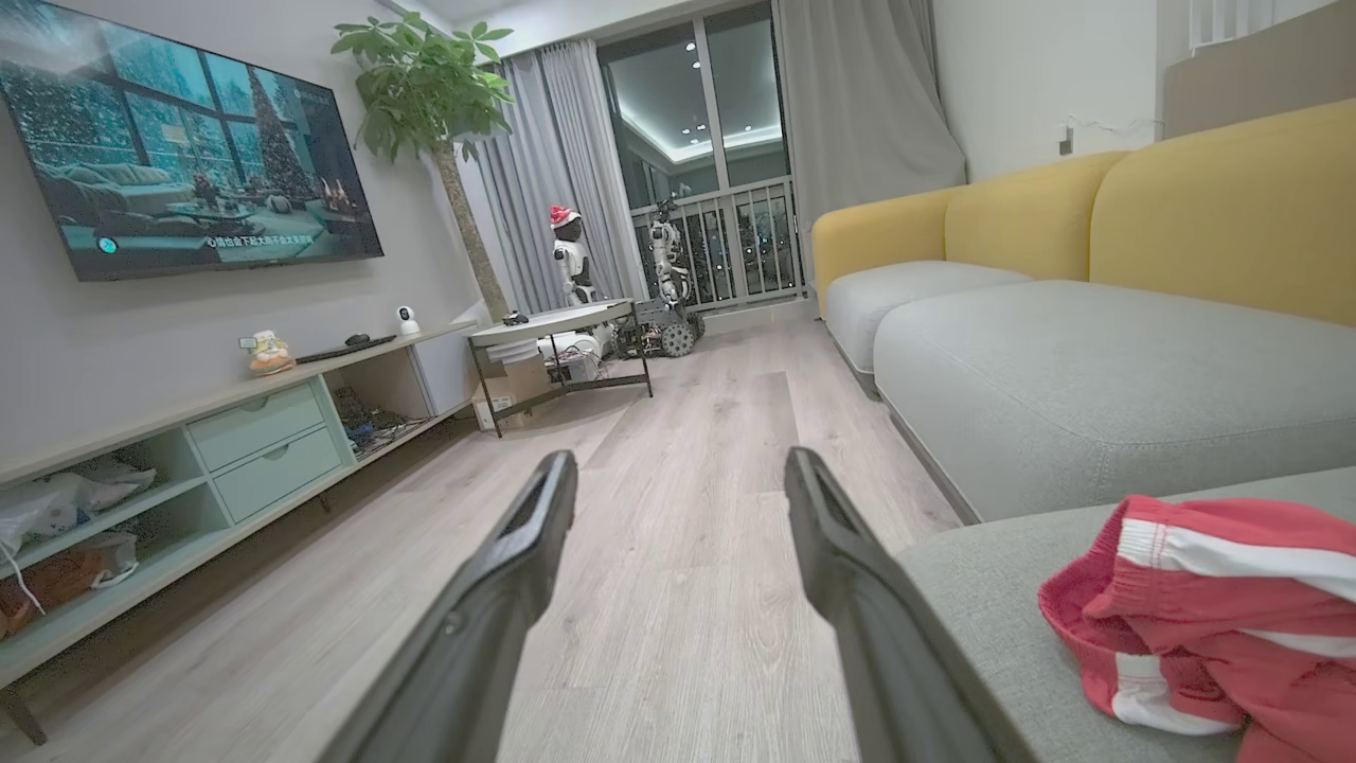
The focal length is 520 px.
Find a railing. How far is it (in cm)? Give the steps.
Location: (736, 220)
Opposite edges: (729, 190), (748, 302)
Size in pixels = sqrt((748 - 729)^2 + (302 - 190)^2) = 114 px
True size ≈ 80.5 cm
Distance = focal length * true size / size in pixels = 520 * 80.5 / 114 = 367.2 cm
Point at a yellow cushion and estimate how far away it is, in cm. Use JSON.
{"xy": [1226, 202], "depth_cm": 96.0}
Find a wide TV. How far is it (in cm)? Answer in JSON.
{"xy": [191, 155], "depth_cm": 162.1}
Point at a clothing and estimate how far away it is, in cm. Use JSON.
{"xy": [1198, 613], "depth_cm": 20.9}
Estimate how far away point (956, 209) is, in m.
2.334
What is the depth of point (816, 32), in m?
3.231
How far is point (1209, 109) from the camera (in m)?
1.305
